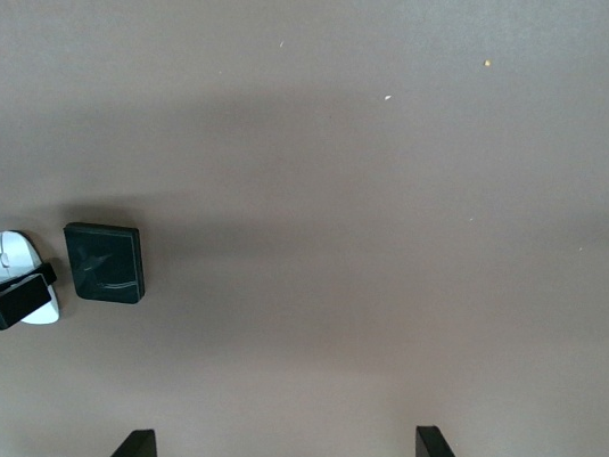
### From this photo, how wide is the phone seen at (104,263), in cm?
7.6 cm.

